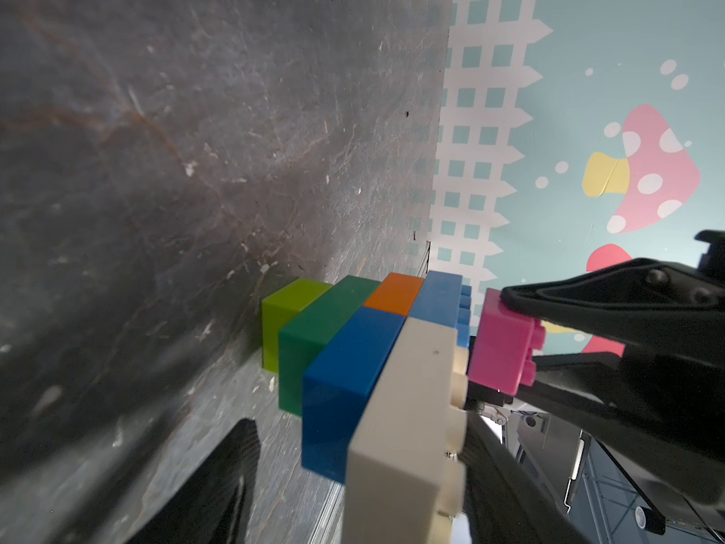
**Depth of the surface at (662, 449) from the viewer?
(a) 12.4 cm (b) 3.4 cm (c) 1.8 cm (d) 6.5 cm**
(a) 12.4 cm

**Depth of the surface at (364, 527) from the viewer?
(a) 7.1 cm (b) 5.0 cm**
(a) 7.1 cm

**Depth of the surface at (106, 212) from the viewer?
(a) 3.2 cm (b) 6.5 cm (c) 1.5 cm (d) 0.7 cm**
(b) 6.5 cm

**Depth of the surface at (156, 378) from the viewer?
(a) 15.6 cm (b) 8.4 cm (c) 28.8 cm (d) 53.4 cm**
(b) 8.4 cm

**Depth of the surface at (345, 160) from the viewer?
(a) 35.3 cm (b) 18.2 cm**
(b) 18.2 cm

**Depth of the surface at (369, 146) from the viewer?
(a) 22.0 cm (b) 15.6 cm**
(a) 22.0 cm

